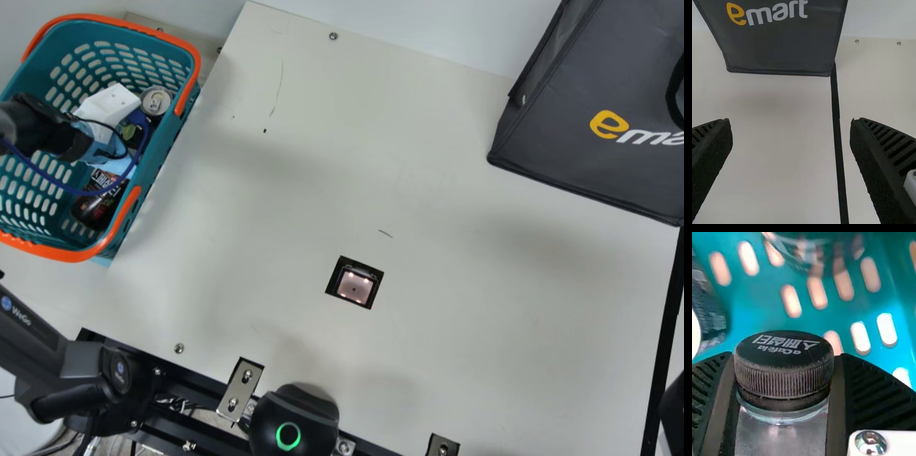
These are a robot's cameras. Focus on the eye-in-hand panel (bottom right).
Prompt: How far does the coffee bottle at (782, 372) lie from the point of view of this shot in cm?
Response: ~9.6 cm.

Prompt: In terms of distance to the camera, which is greater: the spot at (747, 288) or the spot at (840, 377)?
Response: The spot at (747, 288).

Prompt: How far is the spot at (797, 361) from where the picture was taken in cm?
Response: ~10.1 cm.

Prompt: How far does the camera sit from the spot at (818, 237) in cm?
Response: ~7.5 cm.

Prompt: Tell me how far it is between the spot at (797, 361) and the coffee bottle at (782, 372). Answer in cm.
Response: ~0.8 cm.

Prompt: In the actual world, the spot at (820, 265) is how far from the spot at (840, 377) in cm?
Response: ~5.1 cm.

Prompt: distance from the spot at (820, 387) to the spot at (790, 300) in cm?
Response: ~9.2 cm.

